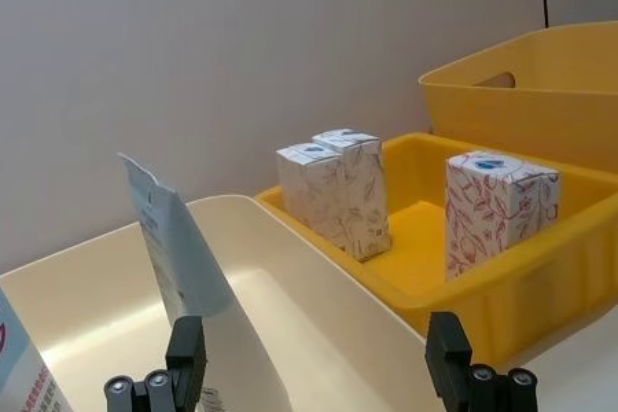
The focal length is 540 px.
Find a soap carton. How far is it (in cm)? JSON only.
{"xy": [501, 198], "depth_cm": 29.6}
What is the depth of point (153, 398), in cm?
15.0
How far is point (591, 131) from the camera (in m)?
0.363
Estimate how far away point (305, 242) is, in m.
0.349
